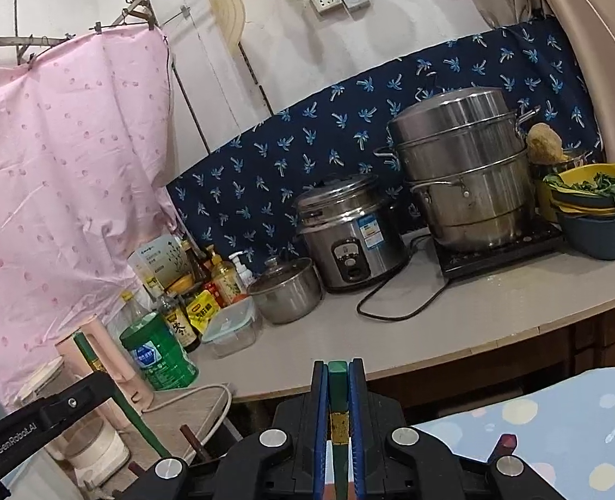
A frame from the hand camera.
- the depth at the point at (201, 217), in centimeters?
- 120.5 centimeters
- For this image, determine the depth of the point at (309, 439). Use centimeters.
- 7.7 centimeters
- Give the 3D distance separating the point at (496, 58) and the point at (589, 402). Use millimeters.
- 922 millimeters
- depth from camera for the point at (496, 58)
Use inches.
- 29.9 inches
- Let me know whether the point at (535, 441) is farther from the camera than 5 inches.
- yes
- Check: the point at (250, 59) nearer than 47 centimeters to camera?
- no
